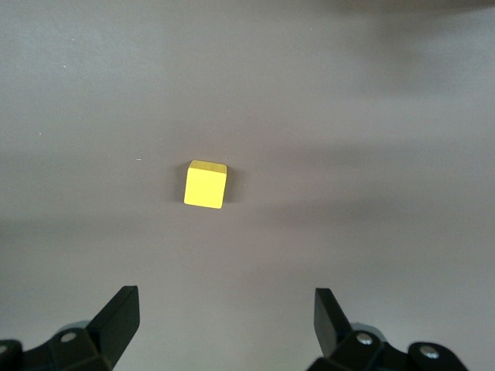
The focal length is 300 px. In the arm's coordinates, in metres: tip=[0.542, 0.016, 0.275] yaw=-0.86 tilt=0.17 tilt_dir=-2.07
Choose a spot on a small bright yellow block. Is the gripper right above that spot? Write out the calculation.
Small bright yellow block: at (206, 177)
Spot straight below the gripper: (228, 176)
Offset right in the image: about -0.026 m
Offset up in the image: about 0.011 m
Image right, in the arm's axes = (cos(yaw), sin(yaw)) = (cos(-0.86), sin(-0.86)) = (0.652, -0.758)
Image up, in the arm's axes = (-sin(yaw), cos(yaw)) = (0.758, 0.652)
Move = offset right * image right + offset up * image up = -0.026 * (0.652, -0.758) + 0.011 * (0.758, 0.652) = (-0.009, 0.027) m
Goal = tip + move = (0.542, 0.016) + (-0.009, 0.027) = (0.533, 0.043) m
Length of the move = sqrt((-0.009)^2 + 0.027^2) = 0.028 m
Lined up (within 0.02 m)? 0.028 >= 0.02, so no
